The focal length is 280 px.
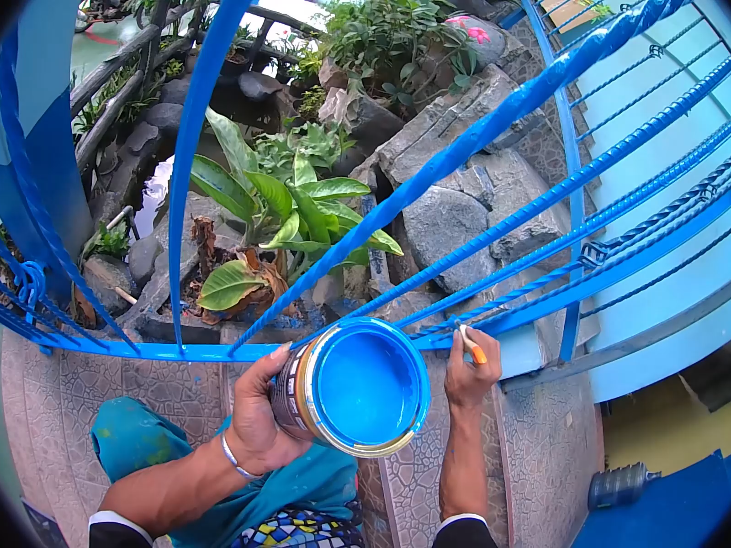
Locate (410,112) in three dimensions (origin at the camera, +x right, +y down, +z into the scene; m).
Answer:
(0.215, -0.783, 1.188)

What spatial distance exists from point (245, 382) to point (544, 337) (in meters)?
0.734

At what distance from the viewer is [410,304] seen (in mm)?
701

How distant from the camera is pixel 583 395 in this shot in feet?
3.780

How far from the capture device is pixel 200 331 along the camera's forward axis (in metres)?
0.652

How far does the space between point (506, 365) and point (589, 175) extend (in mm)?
652

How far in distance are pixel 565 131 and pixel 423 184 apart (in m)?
0.805

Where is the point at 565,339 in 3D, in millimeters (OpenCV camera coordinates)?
(504, 170, 565)

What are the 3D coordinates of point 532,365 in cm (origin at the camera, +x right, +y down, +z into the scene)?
(43.2, 24.3, 61.1)

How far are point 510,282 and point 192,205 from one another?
136.0 centimetres

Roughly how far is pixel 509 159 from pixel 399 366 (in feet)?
2.365

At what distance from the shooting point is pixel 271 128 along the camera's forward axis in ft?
8.414

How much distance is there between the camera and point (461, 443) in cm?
37.8

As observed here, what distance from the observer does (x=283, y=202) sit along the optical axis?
397 mm

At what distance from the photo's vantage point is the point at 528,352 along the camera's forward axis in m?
0.622

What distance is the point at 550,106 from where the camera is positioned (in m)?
0.881

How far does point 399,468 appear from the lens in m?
0.574

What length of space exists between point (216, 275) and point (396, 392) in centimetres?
54.9
